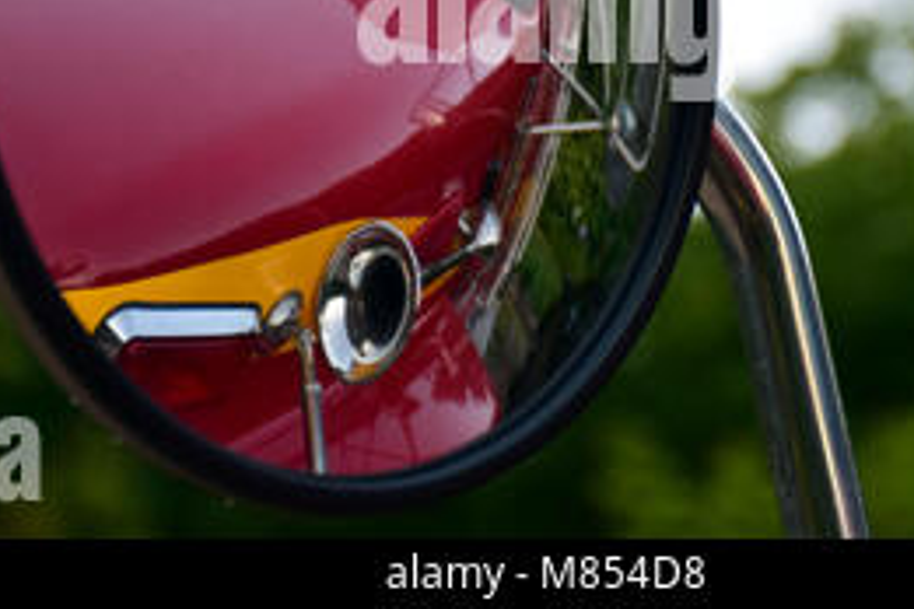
From the image, the width of the chrome mirror arm near (x=782, y=334) is estimated at 1.8 cm.
The z-distance from the camera to the chrome mirror arm near (x=782, y=334) is 59.9 cm.
